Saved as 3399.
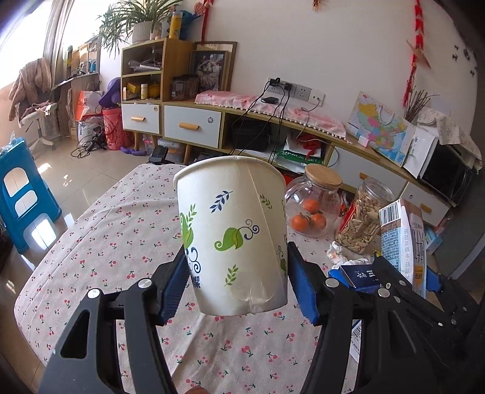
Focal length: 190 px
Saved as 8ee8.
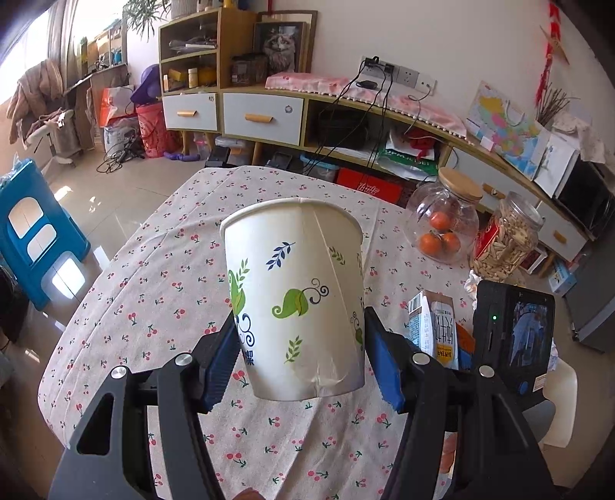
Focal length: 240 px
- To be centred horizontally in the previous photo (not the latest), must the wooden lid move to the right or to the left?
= left
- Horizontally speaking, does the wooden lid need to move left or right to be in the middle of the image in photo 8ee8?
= left
